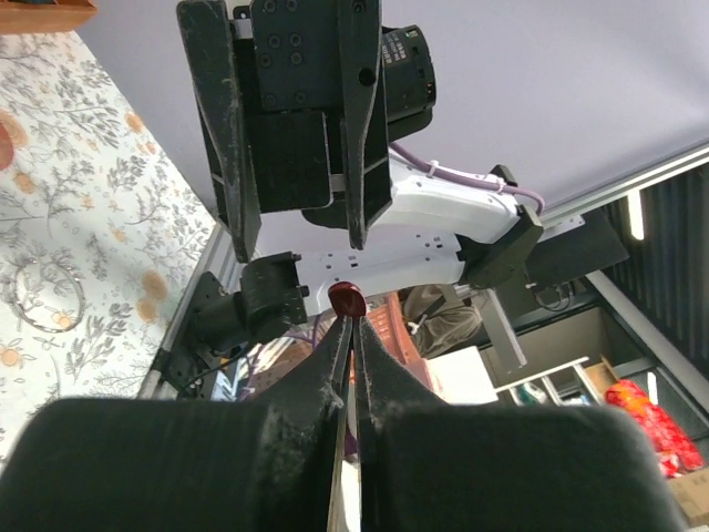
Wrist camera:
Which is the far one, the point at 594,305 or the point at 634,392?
The point at 594,305
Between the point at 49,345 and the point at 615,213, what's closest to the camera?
The point at 49,345
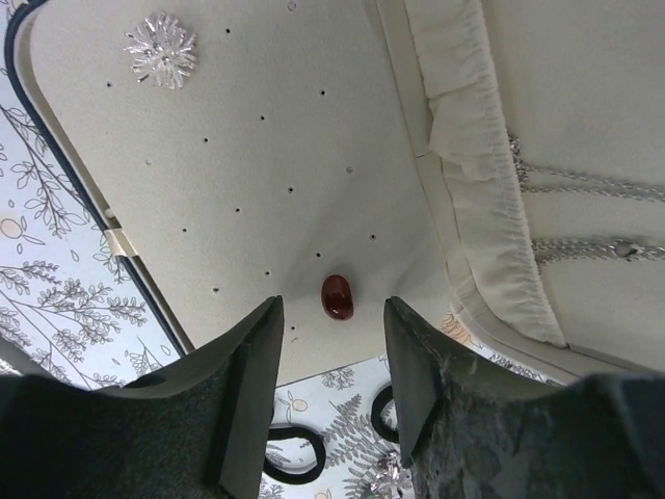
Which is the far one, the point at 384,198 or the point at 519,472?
The point at 384,198
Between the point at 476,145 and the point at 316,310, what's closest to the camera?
The point at 476,145
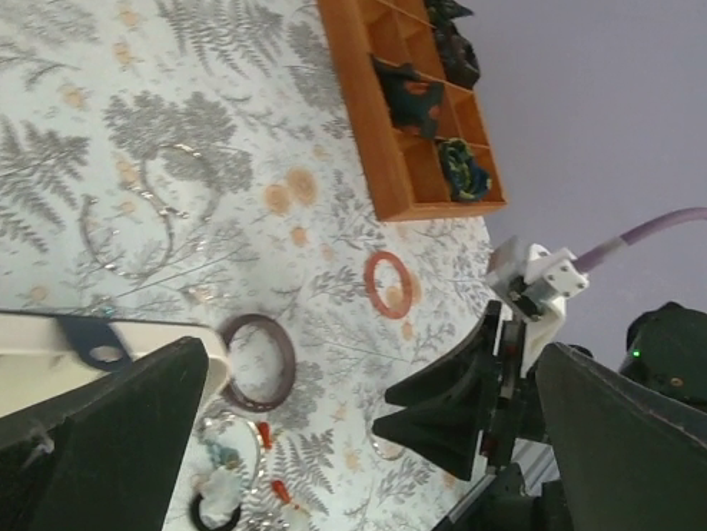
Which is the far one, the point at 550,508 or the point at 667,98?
The point at 667,98
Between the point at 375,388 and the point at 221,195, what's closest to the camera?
The point at 221,195
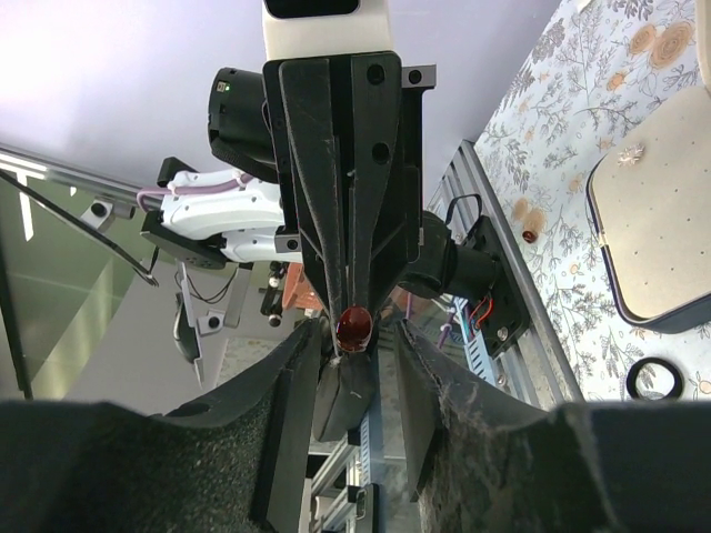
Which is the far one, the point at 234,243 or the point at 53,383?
The point at 53,383
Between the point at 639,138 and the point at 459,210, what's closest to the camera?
The point at 639,138
